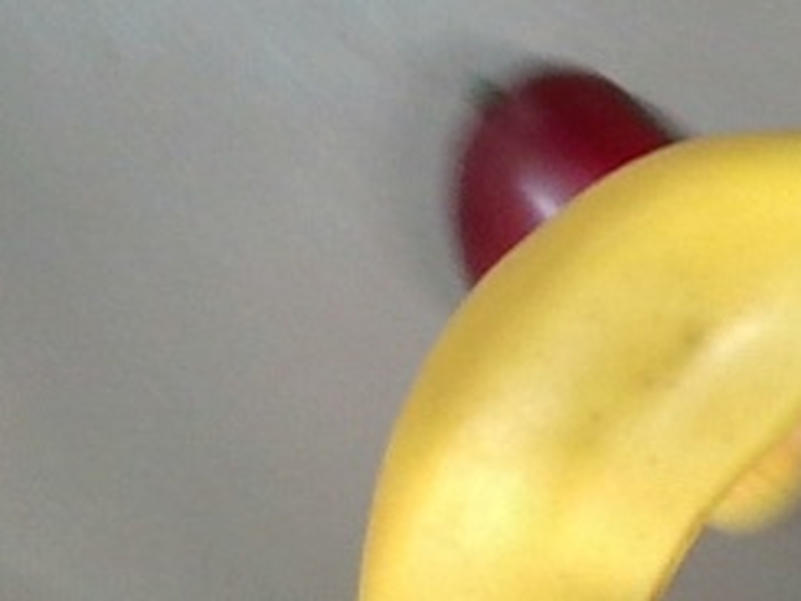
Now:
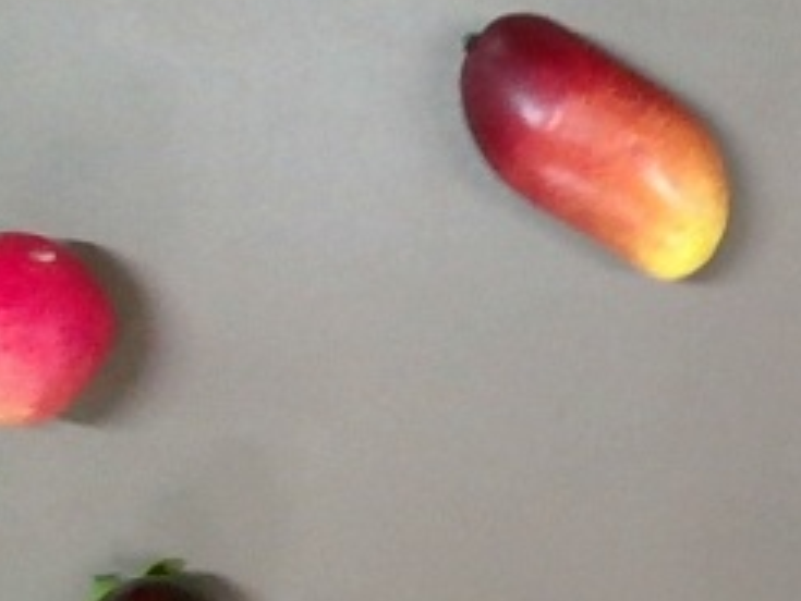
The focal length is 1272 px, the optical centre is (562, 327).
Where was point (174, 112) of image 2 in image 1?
[0, 70]
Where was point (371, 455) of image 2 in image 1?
out of view
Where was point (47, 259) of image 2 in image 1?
out of view
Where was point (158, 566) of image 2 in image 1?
out of view
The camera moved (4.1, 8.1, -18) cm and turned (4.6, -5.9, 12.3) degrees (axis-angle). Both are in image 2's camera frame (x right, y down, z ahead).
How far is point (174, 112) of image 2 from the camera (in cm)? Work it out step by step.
In image 1: (0, 70)
Lens distortion: small
Corrected for the turn = (0, 70) rotated by (-4.6, 5.9, -12.3) degrees = (125, 287)
Parallax in y = 287 − 112 = 175 px
Pixels from centre = 287 − 327 = -40 px
Depth = (focal length × move down − pixels from centre × move ahead) ÷ parallax = (1272 × 8.1 − (-40) × (-18)) ÷ 175 = (10303.2 − 720) ÷ 175 = 9583.2 ÷ 175 = 54.8 cm
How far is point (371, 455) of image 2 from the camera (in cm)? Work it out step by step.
In image 1: out of view, so can't triangulate
Estimated depth ≈ 54.4 cm
